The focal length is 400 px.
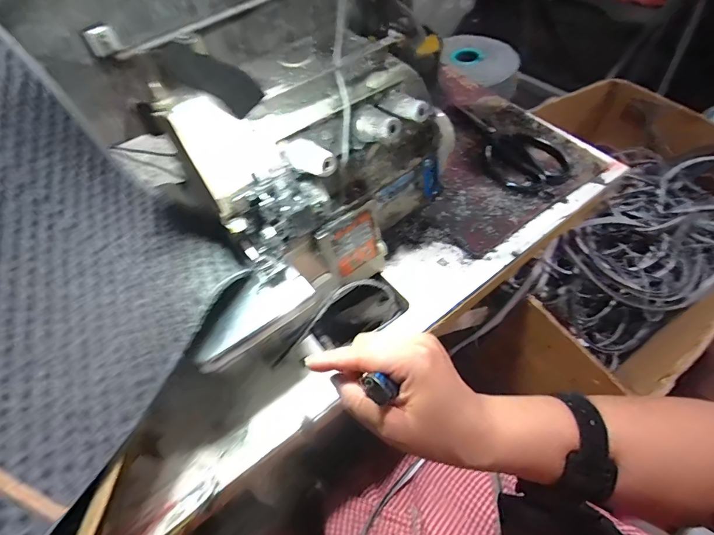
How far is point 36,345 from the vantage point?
278 mm

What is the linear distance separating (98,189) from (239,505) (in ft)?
2.73

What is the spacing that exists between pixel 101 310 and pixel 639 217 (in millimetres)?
923

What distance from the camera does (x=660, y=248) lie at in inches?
29.55

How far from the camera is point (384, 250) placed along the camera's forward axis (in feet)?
1.43

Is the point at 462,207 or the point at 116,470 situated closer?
the point at 116,470

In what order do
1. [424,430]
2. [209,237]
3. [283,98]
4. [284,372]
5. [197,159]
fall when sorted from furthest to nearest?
[284,372] > [209,237] > [283,98] > [197,159] > [424,430]

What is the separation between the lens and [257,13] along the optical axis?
6.099 feet

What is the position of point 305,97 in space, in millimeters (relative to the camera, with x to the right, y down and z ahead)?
(-42, -139, 324)

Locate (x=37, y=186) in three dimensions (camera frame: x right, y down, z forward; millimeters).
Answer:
(-266, -68, 331)

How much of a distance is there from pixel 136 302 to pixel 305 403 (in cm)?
18.0

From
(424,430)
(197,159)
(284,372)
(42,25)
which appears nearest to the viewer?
(424,430)

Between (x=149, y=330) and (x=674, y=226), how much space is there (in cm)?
88.6

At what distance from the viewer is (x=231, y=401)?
15.63 inches

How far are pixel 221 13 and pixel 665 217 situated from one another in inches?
72.06

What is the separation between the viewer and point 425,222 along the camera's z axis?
1.683 ft

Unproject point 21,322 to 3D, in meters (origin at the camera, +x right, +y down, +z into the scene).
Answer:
(-0.238, 0.039, 0.281)

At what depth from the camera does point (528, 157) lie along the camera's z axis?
56.4cm

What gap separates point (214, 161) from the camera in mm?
289

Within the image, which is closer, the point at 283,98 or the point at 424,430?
the point at 424,430

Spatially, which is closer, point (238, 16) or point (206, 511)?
point (206, 511)

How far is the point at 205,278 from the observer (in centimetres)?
31.8

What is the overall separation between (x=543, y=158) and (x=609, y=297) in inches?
13.93
